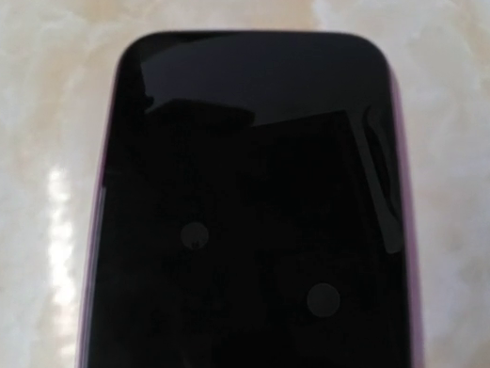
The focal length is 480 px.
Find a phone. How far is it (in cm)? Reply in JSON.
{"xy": [251, 299], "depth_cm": 10.0}
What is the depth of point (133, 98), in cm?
11.8
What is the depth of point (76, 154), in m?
0.124
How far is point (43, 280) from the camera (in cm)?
11.4
